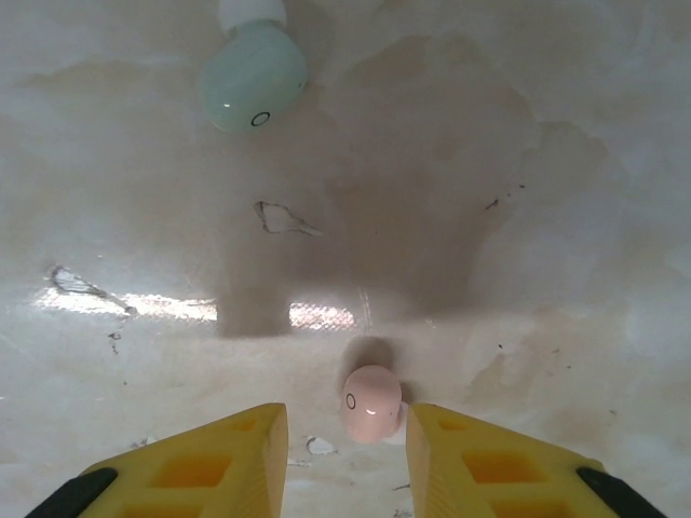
the loose bud located at (374, 403) to point (639, 316) straight line (m): 0.08
the loose bud located at (374, 403) z-depth (m): 0.11
point (378, 383) to point (206, 278) dist (m): 0.05
sensor-to-point (178, 312) distance (m): 0.11
